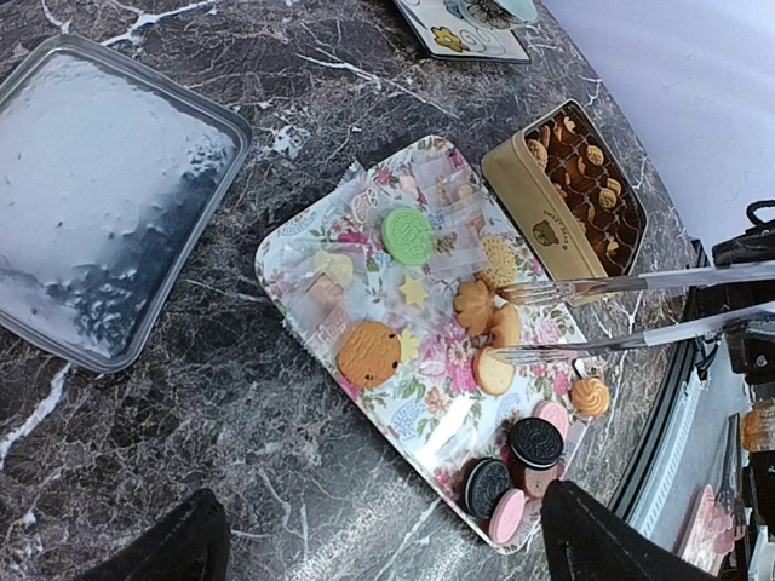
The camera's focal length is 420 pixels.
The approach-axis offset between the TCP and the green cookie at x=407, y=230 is 22.7 centimetres.
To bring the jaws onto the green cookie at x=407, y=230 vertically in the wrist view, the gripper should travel 0.7 centimetres up.
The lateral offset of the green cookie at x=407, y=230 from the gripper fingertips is 1.8 centimetres to the right.
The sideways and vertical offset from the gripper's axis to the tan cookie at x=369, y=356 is 0.8 centimetres to the left and 5.3 centimetres down.
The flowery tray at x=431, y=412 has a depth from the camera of 27.7 centimetres.
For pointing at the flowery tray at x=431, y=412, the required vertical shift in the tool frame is down.
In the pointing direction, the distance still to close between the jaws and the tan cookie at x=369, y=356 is 15.5 centimetres.
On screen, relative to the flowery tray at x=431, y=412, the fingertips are lower.
